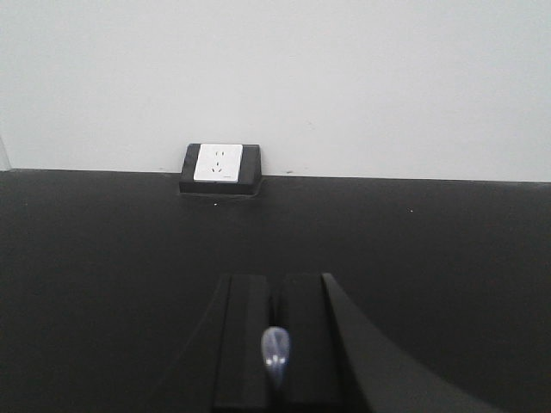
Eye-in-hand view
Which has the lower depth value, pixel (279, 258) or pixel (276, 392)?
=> pixel (276, 392)
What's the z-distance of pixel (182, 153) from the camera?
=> 856 mm
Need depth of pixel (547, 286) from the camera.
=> 535 mm
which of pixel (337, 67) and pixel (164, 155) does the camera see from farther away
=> pixel (164, 155)
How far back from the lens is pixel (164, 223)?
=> 706 mm
